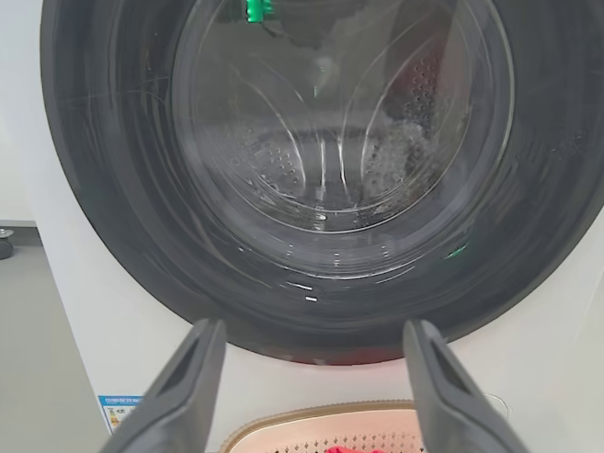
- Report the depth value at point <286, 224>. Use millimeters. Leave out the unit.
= 480
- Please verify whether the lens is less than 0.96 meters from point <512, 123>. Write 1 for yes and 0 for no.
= 1
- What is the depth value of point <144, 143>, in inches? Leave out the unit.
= 16.0
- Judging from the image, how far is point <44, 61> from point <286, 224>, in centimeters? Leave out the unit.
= 24.5
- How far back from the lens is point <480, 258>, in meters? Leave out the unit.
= 0.409
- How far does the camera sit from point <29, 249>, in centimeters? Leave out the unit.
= 116.5
